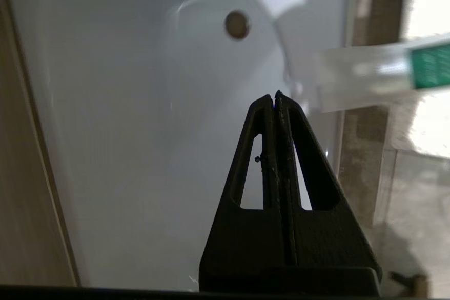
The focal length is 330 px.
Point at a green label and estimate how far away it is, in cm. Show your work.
Position in the image: (438, 60)
Edge pixels: (436, 45), (442, 85)
Size in pixels = √((442 - 436)² + (85 - 45)²) = 40 px
Actual size ≈ 2.3 cm
Depth = focal length · actual size / size in pixels = 330 · 2.3 / 40 = 19.0 cm
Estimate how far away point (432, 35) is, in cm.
18.2
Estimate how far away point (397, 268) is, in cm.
111.9
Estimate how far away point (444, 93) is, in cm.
18.9
